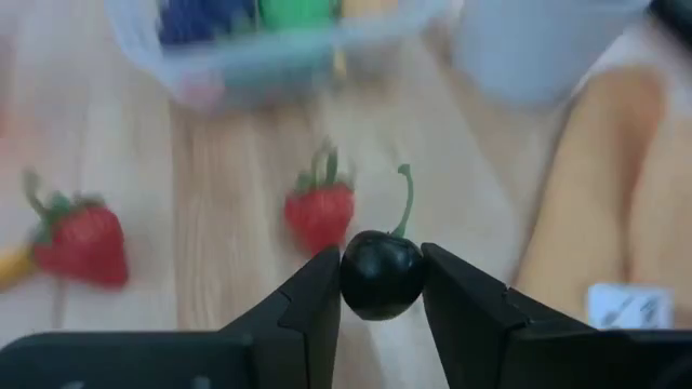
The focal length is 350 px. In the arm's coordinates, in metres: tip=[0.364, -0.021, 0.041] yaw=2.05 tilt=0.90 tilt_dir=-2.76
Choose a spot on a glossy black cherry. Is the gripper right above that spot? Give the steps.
Glossy black cherry: pixel (381, 273)
Spot straight below the gripper: (381, 255)
Error right in the picture ≈ -0.003 m
Error up in the picture ≈ -0.010 m
Picture right, in the arm's axes = (cos(yaw), sin(yaw)) = (cos(2.05), sin(2.05)) = (-0.461, 0.887)
Picture up, in the arm's axes = (-sin(yaw), cos(yaw)) = (-0.887, -0.461)
Move = error right × picture right + error up × picture up = -0.003 × (-0.461, 0.887) + (-0.010) × (-0.887, -0.461) = (0.010, 0.002) m
New position = tip + move = (0.364, -0.021) + (0.010, 0.002) = (0.374, -0.019) m
Length of the move = √(0.010² + 0.002²) = 0.010 m
Lined up (within 0.02 m)? 0.010 < 0.02, so yes
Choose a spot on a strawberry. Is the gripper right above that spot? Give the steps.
Strawberry: pixel (320, 213)
Spot straight below the gripper: (381, 255)
Error right in the picture ≈ -0.018 m
Error up in the picture ≈ 0.030 m
Picture right, in the arm's axes = (cos(yaw), sin(yaw)) = (cos(2.05), sin(2.05)) = (-0.461, 0.887)
Picture up, in the arm's axes = (-sin(yaw), cos(yaw)) = (-0.887, -0.461)
Move = error right × picture right + error up × picture up = -0.018 × (-0.461, 0.887) + 0.030 × (-0.887, -0.461) = (-0.018, -0.030) m
New position = tip + move = (0.364, -0.021) + (-0.018, -0.030) = (0.346, -0.051) m
Length of the move = √((-0.018)² + (-0.030)²) = 0.035 m
Lined up (within 0.02 m)? 0.035 ≥ 0.02, so no
